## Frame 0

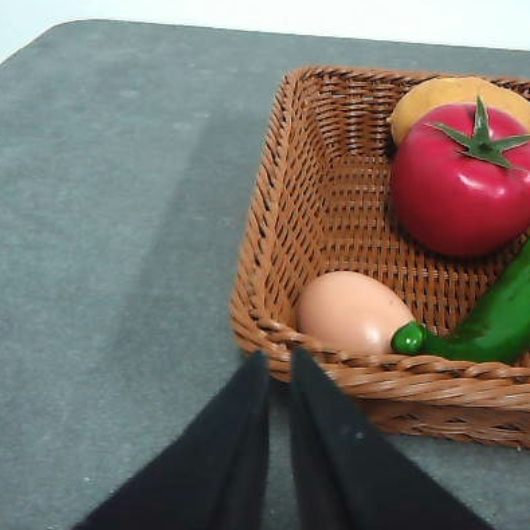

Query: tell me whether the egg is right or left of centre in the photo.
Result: right
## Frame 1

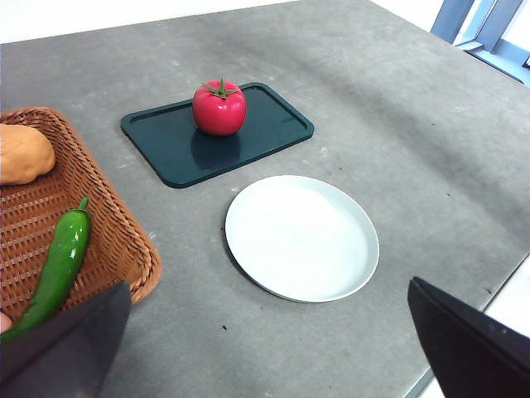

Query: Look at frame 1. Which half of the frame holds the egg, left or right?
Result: left
